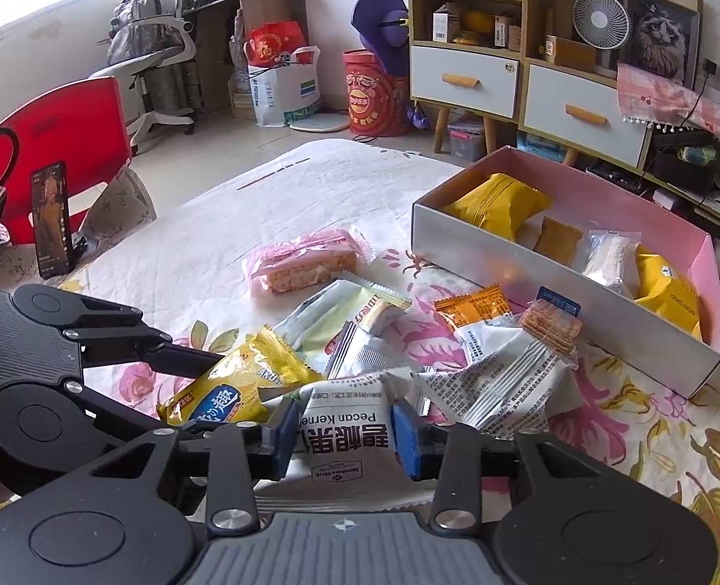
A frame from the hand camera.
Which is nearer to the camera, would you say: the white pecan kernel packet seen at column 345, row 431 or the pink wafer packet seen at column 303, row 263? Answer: the white pecan kernel packet
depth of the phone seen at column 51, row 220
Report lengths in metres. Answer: approx. 0.41 metres
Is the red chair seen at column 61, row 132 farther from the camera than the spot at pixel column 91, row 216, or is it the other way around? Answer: the spot at pixel column 91, row 216
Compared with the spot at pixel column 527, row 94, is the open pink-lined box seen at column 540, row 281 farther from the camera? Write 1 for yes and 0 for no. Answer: 0
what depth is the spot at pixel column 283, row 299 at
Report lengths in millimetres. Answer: approx. 282 millimetres
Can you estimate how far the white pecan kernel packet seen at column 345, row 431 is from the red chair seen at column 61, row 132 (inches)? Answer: approx. 24 inches
